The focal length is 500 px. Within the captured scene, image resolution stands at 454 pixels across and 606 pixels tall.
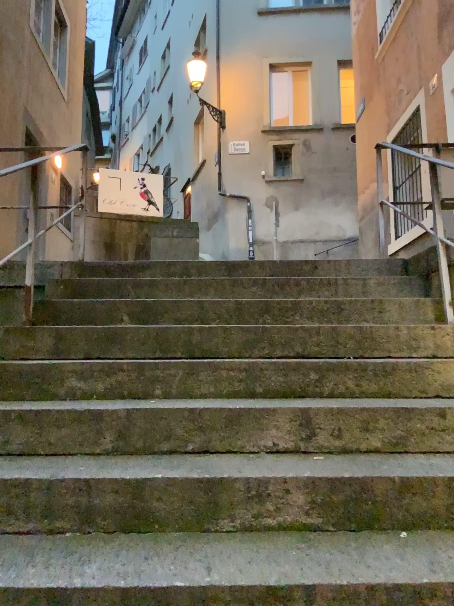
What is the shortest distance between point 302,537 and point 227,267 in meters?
2.43

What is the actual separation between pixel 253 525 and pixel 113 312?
1.67 m

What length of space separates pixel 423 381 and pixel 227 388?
0.82 meters

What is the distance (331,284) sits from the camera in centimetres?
319

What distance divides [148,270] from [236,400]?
1.81 meters

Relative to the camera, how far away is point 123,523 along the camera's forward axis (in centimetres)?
148

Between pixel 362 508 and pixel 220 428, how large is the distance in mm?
566

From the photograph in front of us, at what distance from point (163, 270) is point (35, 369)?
1516mm

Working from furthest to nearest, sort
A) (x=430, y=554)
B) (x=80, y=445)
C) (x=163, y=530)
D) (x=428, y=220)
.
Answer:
(x=428, y=220) > (x=80, y=445) > (x=163, y=530) > (x=430, y=554)

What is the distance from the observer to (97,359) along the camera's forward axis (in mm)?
2342

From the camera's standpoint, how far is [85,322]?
8.96 ft

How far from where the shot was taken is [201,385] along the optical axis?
2.10m

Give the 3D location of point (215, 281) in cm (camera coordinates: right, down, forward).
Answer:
(-7, -10, 335)

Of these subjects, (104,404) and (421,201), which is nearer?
(104,404)

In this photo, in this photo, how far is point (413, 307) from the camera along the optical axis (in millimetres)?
2928

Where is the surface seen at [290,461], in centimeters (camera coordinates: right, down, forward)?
(21, 54, 165)

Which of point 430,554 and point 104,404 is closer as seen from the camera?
point 430,554

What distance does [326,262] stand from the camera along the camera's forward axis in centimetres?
339

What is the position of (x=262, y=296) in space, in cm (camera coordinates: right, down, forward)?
(22, 0, 308)

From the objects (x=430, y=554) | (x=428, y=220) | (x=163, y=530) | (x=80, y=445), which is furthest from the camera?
(x=428, y=220)

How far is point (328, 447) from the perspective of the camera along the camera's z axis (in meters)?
1.80

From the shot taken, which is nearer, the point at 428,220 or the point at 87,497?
the point at 87,497

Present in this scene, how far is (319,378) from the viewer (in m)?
2.14
